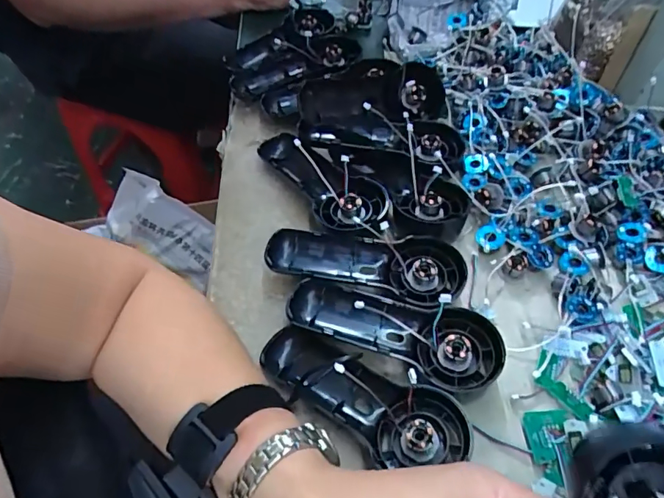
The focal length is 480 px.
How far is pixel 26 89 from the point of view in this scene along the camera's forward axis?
1707mm

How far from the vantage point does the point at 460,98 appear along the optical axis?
49.3cm

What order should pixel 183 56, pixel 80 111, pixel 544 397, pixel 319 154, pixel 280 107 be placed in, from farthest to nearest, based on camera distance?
pixel 80 111, pixel 183 56, pixel 280 107, pixel 319 154, pixel 544 397

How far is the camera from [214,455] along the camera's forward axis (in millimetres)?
248

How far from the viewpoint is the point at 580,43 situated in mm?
514

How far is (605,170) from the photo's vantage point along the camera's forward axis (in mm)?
425

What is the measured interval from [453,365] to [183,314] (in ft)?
0.601

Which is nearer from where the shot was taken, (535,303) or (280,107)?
(535,303)

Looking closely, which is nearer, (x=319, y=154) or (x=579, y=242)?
(x=579, y=242)

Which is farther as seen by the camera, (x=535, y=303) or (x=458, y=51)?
(x=458, y=51)

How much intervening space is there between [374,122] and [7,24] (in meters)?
0.645

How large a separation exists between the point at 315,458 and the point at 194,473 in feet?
0.221

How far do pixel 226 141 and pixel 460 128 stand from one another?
0.239 m

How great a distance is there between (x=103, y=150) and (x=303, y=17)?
79.5 centimetres

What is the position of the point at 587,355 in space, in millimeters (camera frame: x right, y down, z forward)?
(182, 76, 341)

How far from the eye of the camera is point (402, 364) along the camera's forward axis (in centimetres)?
34.7

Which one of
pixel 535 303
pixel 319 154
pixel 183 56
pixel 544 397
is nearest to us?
pixel 544 397

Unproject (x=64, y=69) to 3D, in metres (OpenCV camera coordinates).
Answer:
(-0.445, -0.298, 0.811)

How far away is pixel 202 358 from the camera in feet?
0.957

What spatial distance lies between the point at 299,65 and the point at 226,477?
430mm

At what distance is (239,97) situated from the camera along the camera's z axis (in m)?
0.503

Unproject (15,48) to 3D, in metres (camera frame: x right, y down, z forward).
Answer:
(-0.527, -0.334, 0.815)

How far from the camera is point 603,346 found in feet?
1.126
